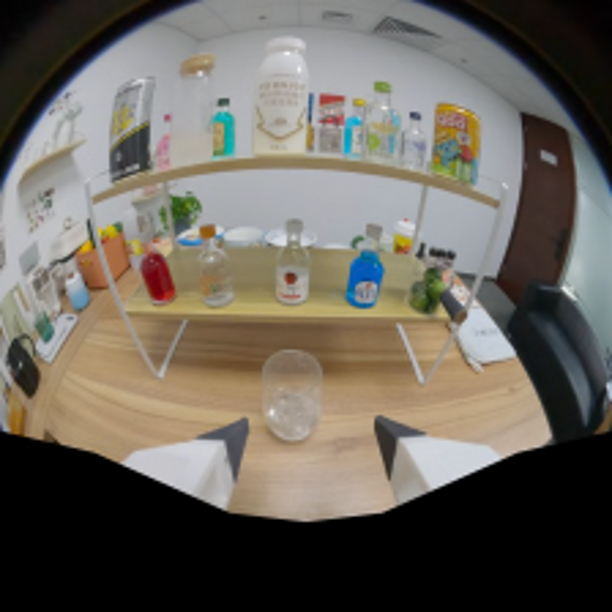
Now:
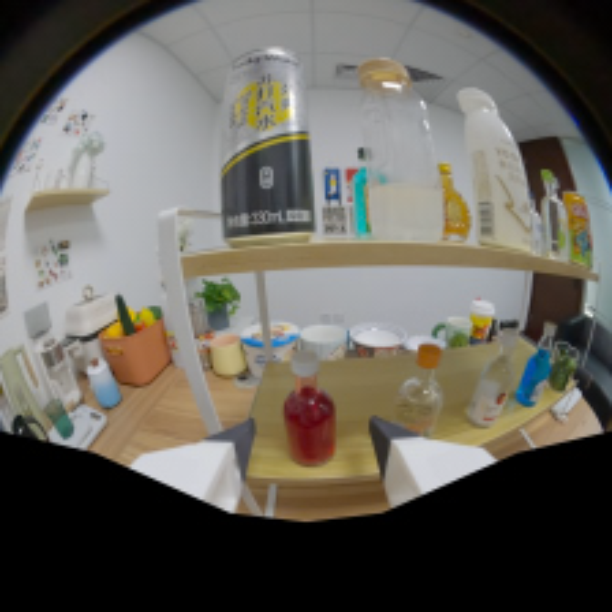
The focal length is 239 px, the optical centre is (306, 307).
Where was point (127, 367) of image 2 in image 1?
[94, 274]
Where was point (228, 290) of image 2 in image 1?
[190, 203]
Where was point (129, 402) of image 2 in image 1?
[95, 302]
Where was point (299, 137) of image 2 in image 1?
[134, 132]
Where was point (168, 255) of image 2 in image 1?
[88, 197]
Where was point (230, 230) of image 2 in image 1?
[113, 179]
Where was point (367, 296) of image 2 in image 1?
[330, 211]
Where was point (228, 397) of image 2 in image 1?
hidden
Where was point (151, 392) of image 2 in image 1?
[112, 291]
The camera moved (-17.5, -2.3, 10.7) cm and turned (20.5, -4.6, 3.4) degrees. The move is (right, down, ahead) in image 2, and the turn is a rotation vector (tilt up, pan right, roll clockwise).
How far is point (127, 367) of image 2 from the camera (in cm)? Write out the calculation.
In image 1: (94, 274)
Lens distortion: too large to triangulate
Depth: about 47.6 cm
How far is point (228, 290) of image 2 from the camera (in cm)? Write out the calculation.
In image 1: (190, 203)
Lens distortion: too large to triangulate
Depth: about 131.5 cm
